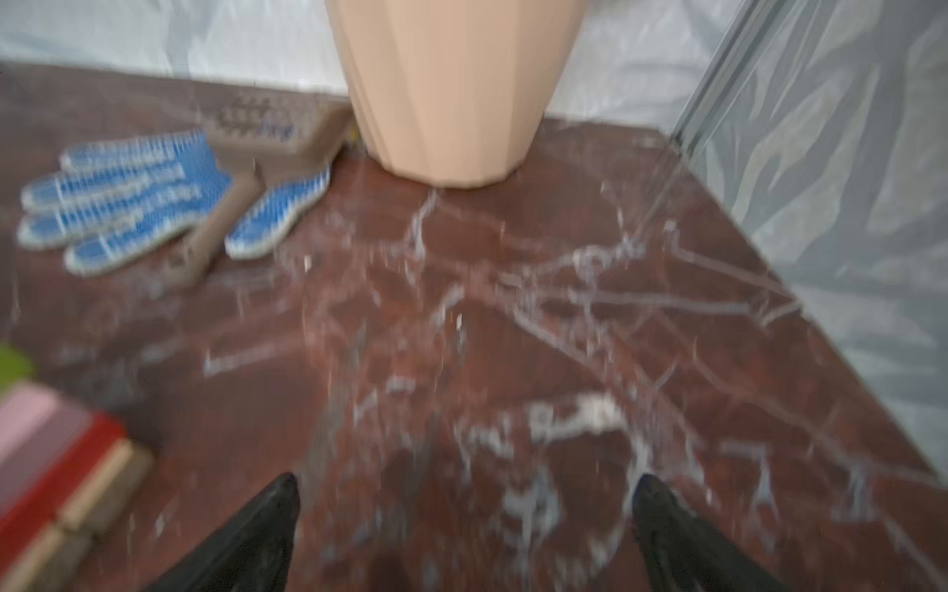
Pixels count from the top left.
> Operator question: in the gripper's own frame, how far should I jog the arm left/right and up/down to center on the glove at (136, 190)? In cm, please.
21.8 centimetres to the left, then 4.7 centimetres up
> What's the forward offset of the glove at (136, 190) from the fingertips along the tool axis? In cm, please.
17.4 centimetres
